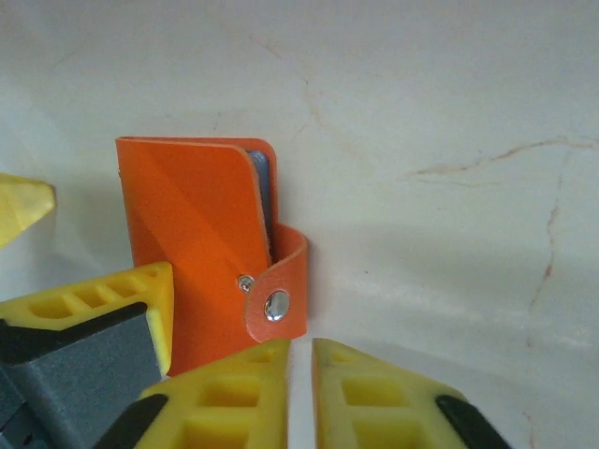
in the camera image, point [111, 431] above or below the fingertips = below
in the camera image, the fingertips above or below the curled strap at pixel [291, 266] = below
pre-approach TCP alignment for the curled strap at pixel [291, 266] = 0.4 centimeters to the left, then 0.7 centimeters up
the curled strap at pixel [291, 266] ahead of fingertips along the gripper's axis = 3.0 centimeters
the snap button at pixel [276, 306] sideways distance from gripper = 0.8 centimeters to the left
